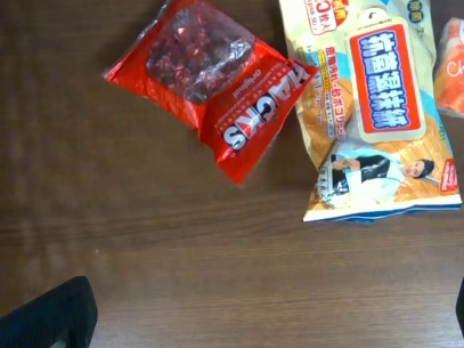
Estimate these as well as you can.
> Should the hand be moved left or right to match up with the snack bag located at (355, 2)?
right
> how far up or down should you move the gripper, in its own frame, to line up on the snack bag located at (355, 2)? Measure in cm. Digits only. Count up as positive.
5.8
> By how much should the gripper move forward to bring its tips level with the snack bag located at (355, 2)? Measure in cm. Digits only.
25.3
